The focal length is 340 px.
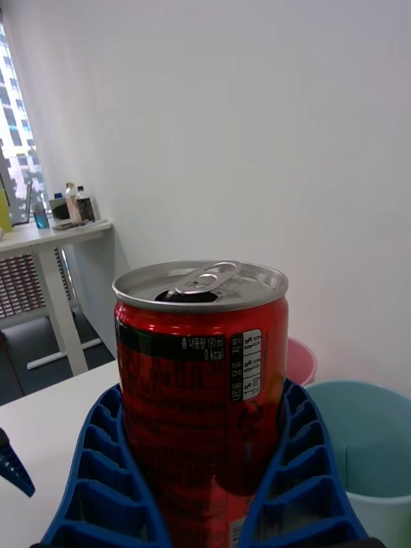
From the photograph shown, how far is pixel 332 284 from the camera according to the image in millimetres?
560

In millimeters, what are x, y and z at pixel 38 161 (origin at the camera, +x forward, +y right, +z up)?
(2548, -1250, 880)

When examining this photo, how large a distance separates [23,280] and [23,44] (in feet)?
5.651

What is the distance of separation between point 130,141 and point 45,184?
1727 mm

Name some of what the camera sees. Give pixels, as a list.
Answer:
- can [203, 385]

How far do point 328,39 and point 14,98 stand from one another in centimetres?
262.5

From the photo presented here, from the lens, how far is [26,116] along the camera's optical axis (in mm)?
2405

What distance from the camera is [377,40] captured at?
15.86 inches

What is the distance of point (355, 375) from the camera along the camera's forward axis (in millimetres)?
564

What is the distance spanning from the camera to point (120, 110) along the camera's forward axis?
43.95 inches

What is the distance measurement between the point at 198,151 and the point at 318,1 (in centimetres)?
38.8

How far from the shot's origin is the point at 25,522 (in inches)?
20.95

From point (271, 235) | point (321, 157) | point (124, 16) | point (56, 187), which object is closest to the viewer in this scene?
point (321, 157)

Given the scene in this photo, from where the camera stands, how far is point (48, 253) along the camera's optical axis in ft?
5.993

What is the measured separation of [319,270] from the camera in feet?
1.886

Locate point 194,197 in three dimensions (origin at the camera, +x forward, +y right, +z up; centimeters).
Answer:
(86.0, -1.8, 20.2)

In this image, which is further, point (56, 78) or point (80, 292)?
point (80, 292)

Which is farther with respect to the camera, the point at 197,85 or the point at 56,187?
the point at 56,187
